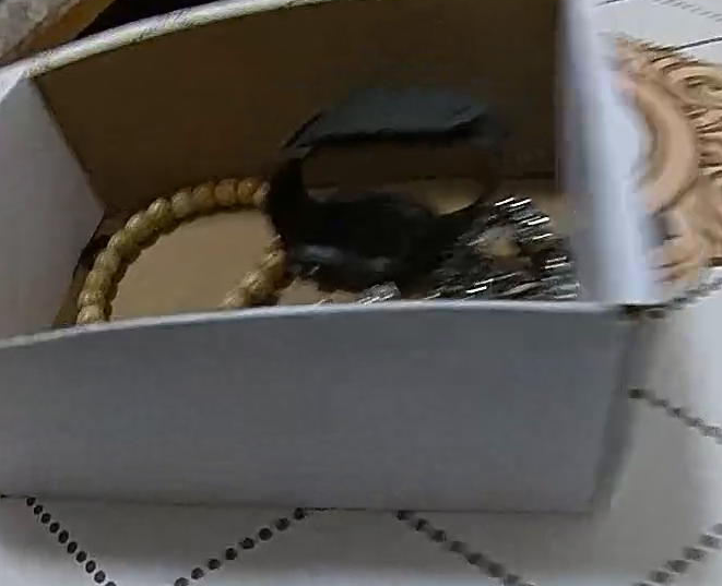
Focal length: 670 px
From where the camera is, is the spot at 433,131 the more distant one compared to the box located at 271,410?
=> yes
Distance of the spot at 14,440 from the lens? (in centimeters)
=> About 13.8 cm from the camera.
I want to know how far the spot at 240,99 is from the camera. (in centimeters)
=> Looks like 20.3 cm.
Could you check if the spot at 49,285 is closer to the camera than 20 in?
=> yes
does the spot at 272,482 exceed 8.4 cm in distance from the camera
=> yes
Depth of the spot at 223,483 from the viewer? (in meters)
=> Depth: 0.144 m.
